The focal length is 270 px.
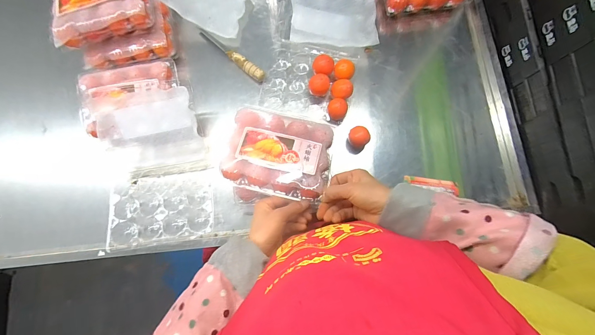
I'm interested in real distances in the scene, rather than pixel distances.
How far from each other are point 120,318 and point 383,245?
149.8 centimetres

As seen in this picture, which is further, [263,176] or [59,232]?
[59,232]

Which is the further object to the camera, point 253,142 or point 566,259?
point 253,142

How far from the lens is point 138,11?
20.17 inches

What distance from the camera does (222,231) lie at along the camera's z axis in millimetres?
542

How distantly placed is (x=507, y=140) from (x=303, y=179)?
18.21 inches

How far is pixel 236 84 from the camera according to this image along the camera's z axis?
605mm

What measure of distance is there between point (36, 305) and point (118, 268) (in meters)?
0.366

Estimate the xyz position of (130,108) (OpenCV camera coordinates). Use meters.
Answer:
(-0.323, -0.114, 0.518)

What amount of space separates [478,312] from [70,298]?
1.681m

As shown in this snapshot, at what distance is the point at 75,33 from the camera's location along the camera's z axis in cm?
51.6

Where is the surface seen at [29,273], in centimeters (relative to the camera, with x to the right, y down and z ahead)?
(-123.8, 49.0, 124.0)

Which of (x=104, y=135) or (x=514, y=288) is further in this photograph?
(x=104, y=135)

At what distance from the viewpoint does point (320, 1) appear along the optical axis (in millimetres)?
617

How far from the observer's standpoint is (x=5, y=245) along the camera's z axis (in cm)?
53.6

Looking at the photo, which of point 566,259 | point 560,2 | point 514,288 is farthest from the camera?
point 560,2

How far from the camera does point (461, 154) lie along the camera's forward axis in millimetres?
777

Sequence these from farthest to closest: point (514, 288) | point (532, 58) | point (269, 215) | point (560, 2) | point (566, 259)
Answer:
point (532, 58)
point (560, 2)
point (269, 215)
point (566, 259)
point (514, 288)

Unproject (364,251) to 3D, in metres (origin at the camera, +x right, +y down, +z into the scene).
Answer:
(0.064, 0.080, 0.254)

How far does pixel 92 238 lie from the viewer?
0.544m

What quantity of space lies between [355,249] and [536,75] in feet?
1.744

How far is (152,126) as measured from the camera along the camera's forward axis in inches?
20.91

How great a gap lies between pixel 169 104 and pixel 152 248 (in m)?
0.278
